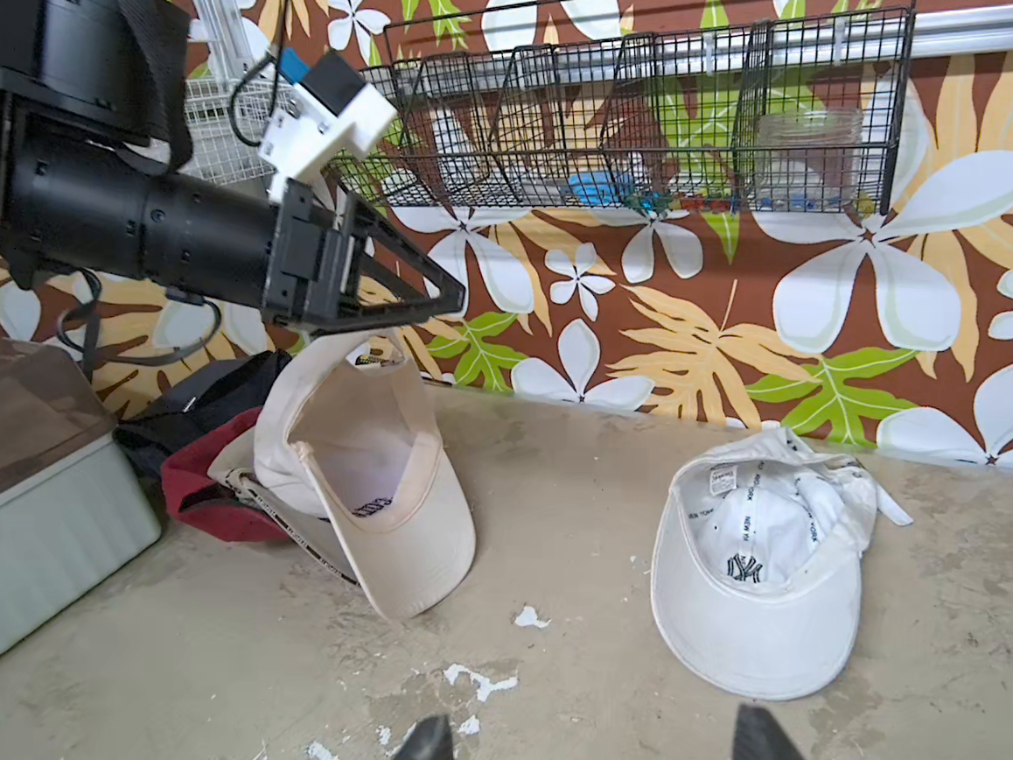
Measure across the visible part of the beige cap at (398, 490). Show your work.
True size ~ 23.6 cm
Edges: (286, 367), (469, 568)
Size in the image = sqrt((469 - 286)**2 + (568 - 367)**2) = 272 px
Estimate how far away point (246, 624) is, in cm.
53.6
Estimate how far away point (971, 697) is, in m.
0.416
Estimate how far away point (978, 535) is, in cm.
54.3
